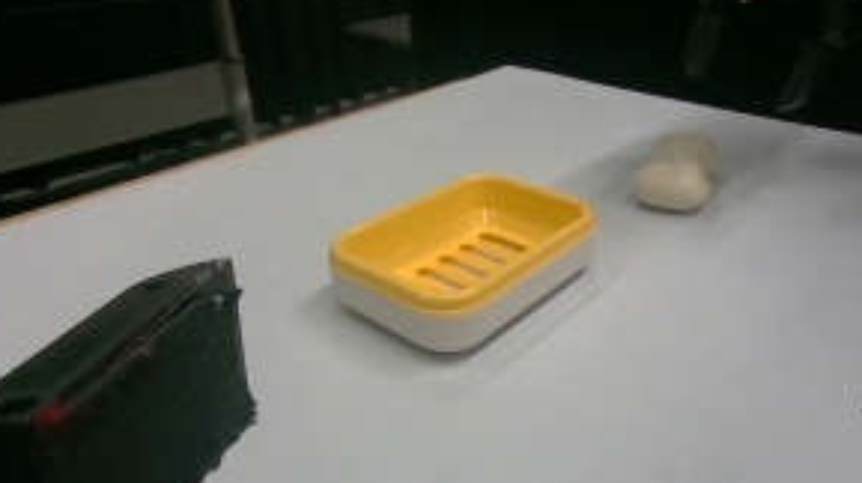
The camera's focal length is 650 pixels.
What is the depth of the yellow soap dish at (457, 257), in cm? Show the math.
Real size ≈ 13.7 cm
Edge pixels: (357, 312), (587, 205)
Apparent size = √((587 - 357)² + (312 - 205)²) = 254 px
Distance = focal length · real size / apparent size = 650 · 13.7 / 254 = 35.1 cm
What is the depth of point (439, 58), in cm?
103.6
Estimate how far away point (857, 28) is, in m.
0.357
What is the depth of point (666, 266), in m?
0.376
